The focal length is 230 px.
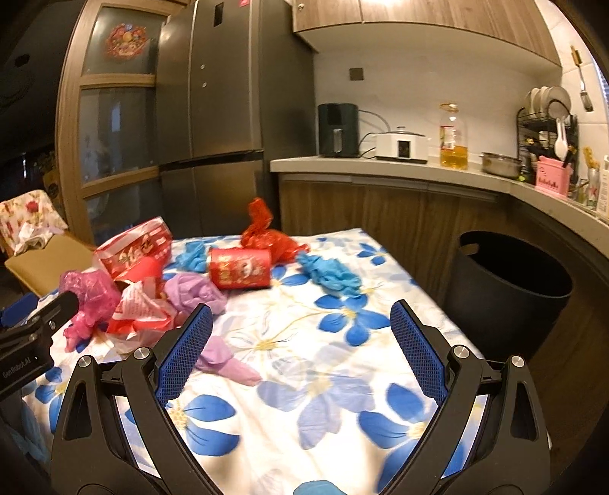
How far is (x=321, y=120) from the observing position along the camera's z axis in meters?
1.086

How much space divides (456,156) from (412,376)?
1.104m

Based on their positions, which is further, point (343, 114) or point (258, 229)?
point (343, 114)

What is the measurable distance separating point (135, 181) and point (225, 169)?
61.3 centimetres

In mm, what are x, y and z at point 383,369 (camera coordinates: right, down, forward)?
(78, 120, 186)

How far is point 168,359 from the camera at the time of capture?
0.217 feet

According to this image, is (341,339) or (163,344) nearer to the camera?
(163,344)

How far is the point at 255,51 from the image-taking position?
26.69 inches

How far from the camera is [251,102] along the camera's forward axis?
0.751 metres

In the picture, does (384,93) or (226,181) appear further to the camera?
(384,93)

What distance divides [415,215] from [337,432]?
80.5cm

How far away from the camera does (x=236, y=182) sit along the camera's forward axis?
90.5cm

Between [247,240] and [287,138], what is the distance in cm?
83.0

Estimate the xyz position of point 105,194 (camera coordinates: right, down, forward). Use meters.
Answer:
(-1.025, -0.253, 0.866)

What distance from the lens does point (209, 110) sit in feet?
2.697

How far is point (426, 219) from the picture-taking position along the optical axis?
775mm

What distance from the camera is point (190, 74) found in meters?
0.784
